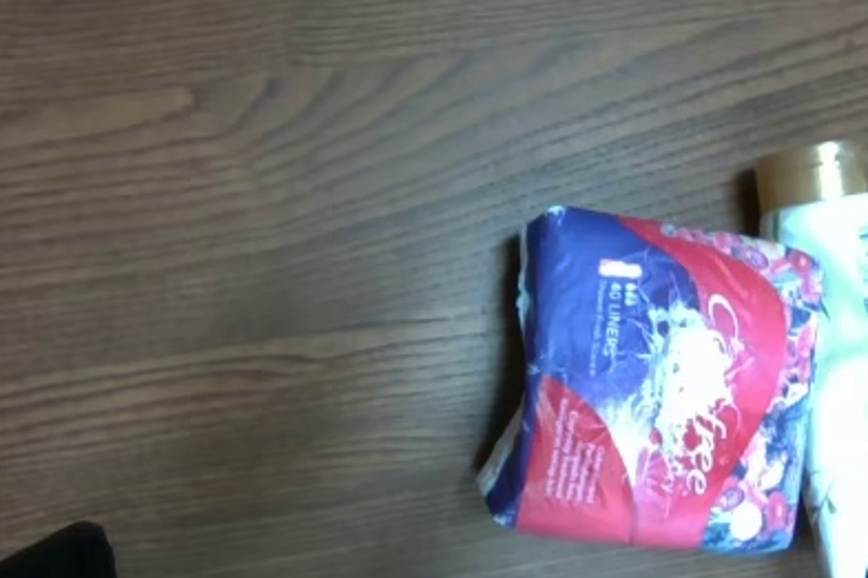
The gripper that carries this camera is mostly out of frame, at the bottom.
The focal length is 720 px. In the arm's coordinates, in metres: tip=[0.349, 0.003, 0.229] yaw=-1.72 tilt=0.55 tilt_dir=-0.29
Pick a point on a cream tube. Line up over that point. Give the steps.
Cream tube: pixel (820, 207)
Where the gripper would land: (432, 429)
Offset right in the picture ≈ 0.166 m
Offset up in the picture ≈ 0.099 m
Picture right, in the arm's axes = (cos(yaw), sin(yaw)) = (cos(-1.72), sin(-1.72)) = (-0.149, -0.989)
Picture up, in the arm's axes = (-sin(yaw), cos(yaw)) = (0.989, -0.149)
Move = offset right × picture right + offset up × picture up = 0.166 × (-0.149, -0.989) + 0.099 × (0.989, -0.149) = (0.073, -0.179) m
New position = tip + move = (0.349, 0.003) + (0.073, -0.179) = (0.422, -0.176) m
Distance to move = √(0.073² + (-0.179)²) = 0.193 m
Lined up before the move (within 0.02 m)? 0.193 ≥ 0.02, so no
